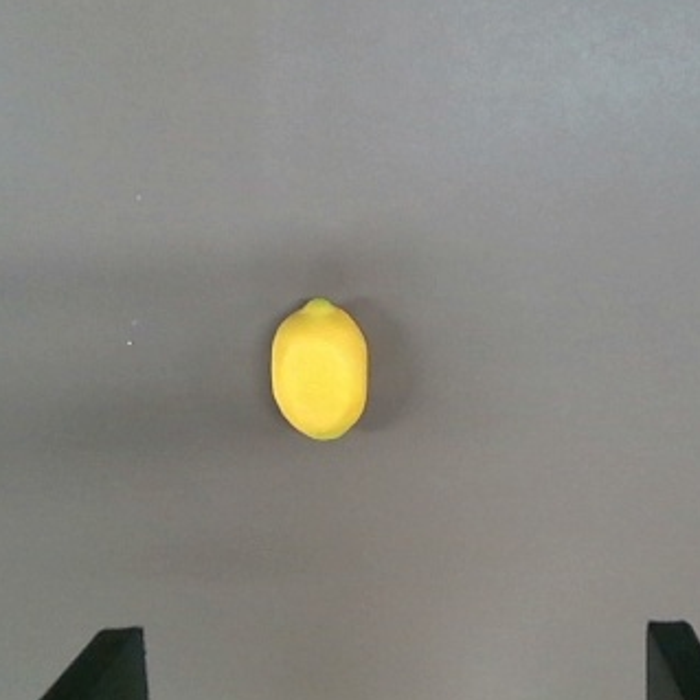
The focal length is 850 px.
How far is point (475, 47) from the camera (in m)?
0.53
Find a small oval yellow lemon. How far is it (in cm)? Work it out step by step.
Position in the image: (319, 347)
Opposite edges: (319, 299), (319, 439)
Apparent size = 439 - 299 = 140 px
True size ~ 8.8 cm
Depth = focal length * true size / apparent size = 850 * 8.8 / 140 = 53.4 cm
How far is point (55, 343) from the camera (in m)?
0.57
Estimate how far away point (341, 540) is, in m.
0.60
